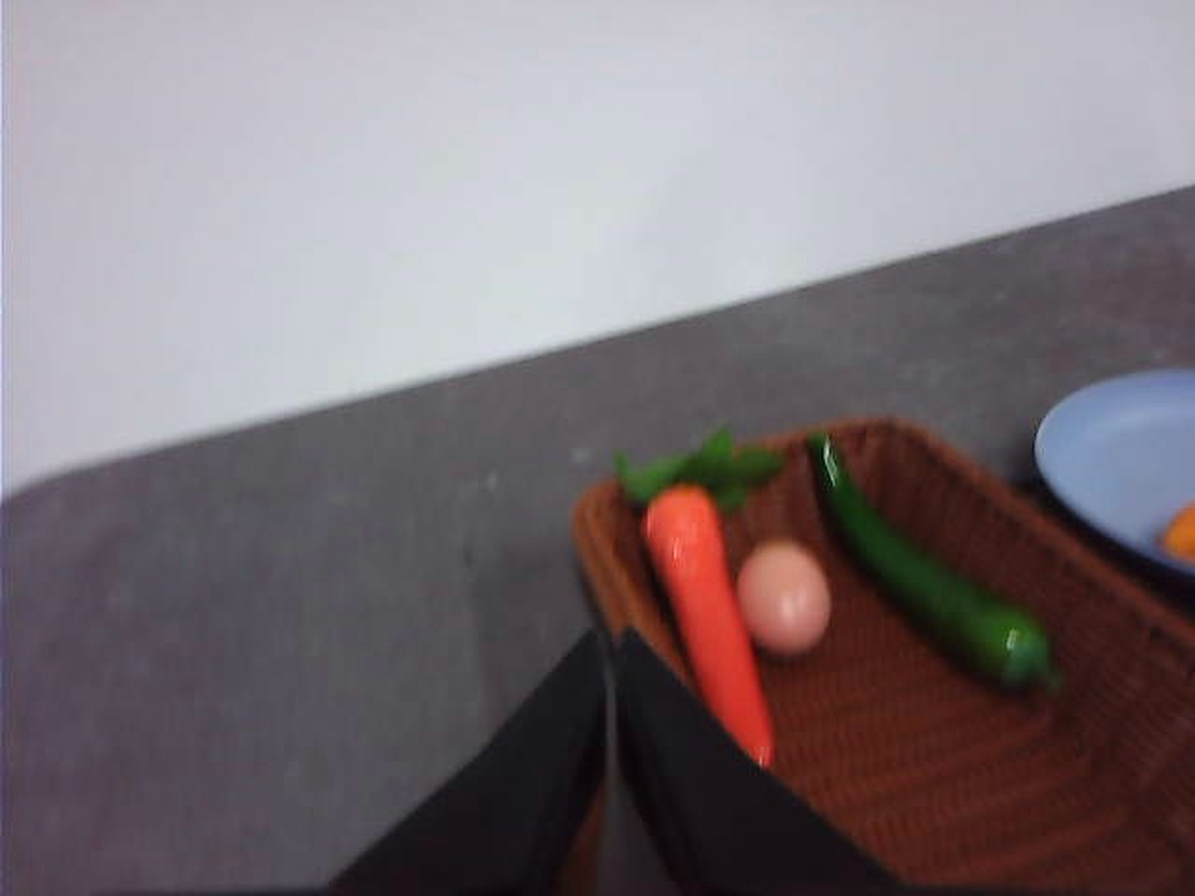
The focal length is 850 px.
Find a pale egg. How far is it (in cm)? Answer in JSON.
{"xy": [783, 594], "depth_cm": 38.0}
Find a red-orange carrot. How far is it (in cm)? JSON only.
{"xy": [710, 618], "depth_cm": 37.4}
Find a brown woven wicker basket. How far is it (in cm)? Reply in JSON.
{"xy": [1046, 786], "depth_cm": 32.1}
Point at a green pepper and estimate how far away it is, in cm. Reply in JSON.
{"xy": [925, 594], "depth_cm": 38.3}
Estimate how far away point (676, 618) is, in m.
0.387
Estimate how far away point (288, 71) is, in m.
0.625
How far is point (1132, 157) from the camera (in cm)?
87.3
